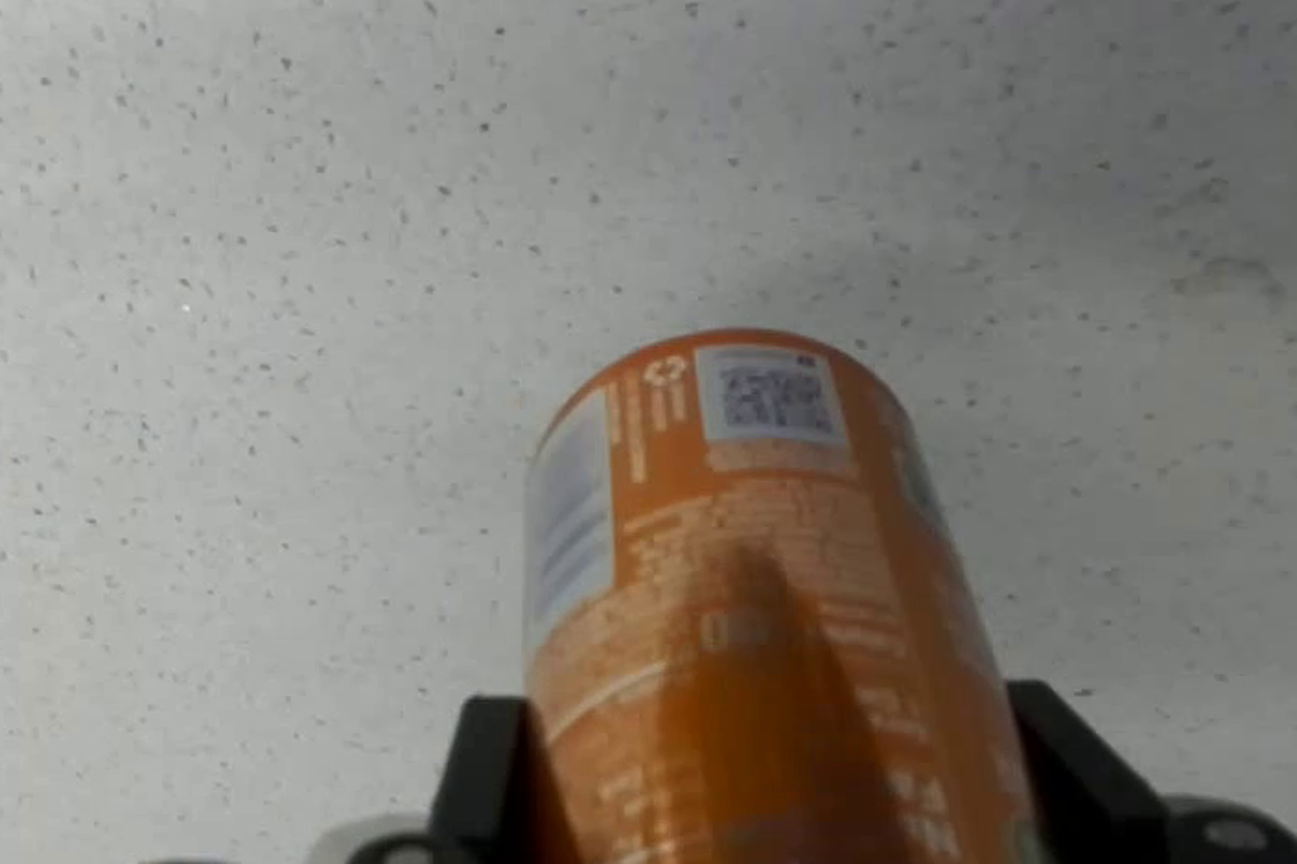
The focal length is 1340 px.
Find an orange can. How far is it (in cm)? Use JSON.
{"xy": [791, 844], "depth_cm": 12.3}
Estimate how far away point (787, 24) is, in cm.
31.6
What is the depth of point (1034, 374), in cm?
36.4
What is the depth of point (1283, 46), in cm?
30.6
